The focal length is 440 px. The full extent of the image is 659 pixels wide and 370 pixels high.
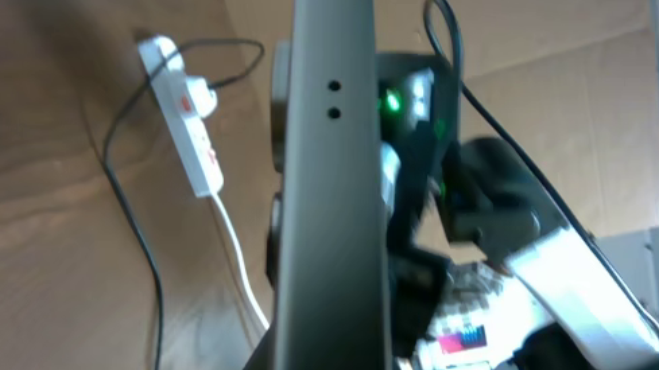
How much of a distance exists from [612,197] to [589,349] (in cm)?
68.9

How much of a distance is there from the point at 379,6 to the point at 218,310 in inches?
25.69

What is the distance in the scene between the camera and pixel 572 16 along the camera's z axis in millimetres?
835

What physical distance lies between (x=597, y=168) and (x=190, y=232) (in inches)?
32.37

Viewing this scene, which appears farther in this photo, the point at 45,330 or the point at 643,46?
the point at 643,46

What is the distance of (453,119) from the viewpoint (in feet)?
0.914

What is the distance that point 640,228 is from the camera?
0.940 metres

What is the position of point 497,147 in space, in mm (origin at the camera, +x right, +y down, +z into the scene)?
(118, -27, 312)

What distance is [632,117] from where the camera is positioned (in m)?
0.878

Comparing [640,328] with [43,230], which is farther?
[640,328]

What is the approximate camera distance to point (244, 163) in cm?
79.8

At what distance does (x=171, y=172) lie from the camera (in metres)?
0.535

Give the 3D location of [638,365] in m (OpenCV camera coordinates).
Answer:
(0.254, 0.149, 0.366)

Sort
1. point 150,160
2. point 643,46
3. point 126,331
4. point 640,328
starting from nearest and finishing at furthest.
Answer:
point 640,328, point 126,331, point 150,160, point 643,46

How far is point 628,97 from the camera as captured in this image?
867mm

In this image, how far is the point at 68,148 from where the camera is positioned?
0.372 m

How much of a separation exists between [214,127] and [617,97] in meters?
0.770

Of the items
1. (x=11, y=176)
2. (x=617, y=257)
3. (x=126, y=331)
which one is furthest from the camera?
(x=617, y=257)

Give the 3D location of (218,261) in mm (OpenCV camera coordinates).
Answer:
(-154, 106, 600)

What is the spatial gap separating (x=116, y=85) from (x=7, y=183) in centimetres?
19.5

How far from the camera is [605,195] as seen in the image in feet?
3.058

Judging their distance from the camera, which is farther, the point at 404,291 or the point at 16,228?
the point at 16,228

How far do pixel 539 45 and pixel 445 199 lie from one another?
0.708 meters
